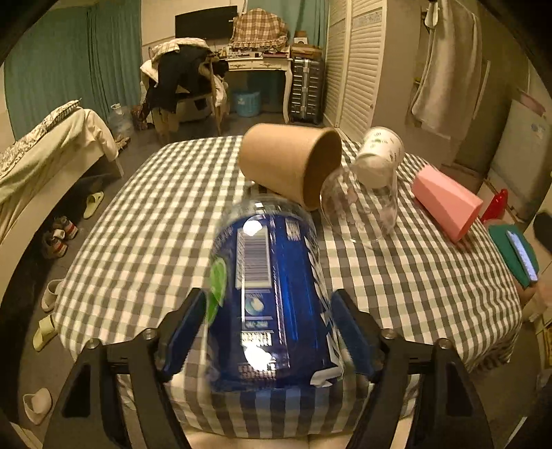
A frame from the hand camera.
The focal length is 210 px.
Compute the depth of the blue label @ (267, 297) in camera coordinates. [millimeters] 84 mm from the camera.
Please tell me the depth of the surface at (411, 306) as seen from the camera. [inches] Estimated at 5.7 in.
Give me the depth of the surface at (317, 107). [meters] I'd estimate 1.851 m.
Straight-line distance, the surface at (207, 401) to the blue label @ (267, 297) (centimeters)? About 9.3 cm.
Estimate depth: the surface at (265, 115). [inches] 84.2 in.
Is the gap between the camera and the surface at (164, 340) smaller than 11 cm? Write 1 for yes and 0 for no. 1
